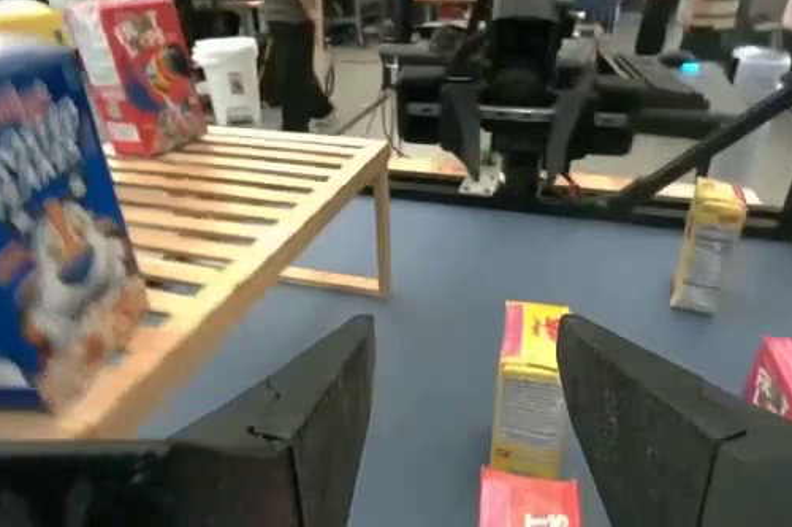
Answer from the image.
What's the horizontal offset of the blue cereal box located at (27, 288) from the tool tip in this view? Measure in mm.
144 to the left
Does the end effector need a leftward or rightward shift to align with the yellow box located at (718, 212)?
right
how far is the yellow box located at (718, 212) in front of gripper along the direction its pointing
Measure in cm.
35.7
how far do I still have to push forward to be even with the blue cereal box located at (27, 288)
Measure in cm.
6.0
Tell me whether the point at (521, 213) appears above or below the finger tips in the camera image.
above
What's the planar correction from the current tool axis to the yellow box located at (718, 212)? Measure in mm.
263 to the right, 75 down
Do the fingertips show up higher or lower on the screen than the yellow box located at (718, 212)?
lower
